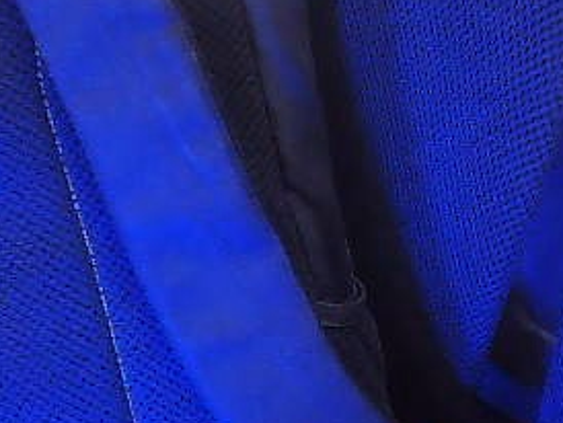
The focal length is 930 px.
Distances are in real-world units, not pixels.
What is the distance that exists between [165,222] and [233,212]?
0.089 feet

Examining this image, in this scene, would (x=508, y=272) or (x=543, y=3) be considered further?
(x=508, y=272)

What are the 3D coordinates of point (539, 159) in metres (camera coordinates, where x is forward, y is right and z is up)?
(0.364, 0.096, 0.020)

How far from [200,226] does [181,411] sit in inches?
3.61

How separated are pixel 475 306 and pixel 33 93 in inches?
8.24

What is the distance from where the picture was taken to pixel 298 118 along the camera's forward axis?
39.2 centimetres

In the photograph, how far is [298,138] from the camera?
394 mm

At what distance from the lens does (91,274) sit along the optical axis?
1.257ft

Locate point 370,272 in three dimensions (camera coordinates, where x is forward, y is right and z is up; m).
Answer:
(0.452, 0.042, -0.029)

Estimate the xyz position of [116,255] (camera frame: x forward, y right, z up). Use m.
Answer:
(0.380, -0.068, -0.018)

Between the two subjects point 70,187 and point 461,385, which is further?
point 461,385

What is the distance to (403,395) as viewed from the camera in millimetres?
485

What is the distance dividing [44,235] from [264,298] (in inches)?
3.73

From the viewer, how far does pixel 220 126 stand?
0.354m

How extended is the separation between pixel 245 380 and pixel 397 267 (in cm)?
9.6

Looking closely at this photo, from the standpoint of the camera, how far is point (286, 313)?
1.245 feet

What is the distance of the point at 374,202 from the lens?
1.411ft

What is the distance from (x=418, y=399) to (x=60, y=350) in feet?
0.612

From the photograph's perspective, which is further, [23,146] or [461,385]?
[461,385]

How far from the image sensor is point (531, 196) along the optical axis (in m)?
0.374

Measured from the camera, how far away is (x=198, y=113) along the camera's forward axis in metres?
0.350
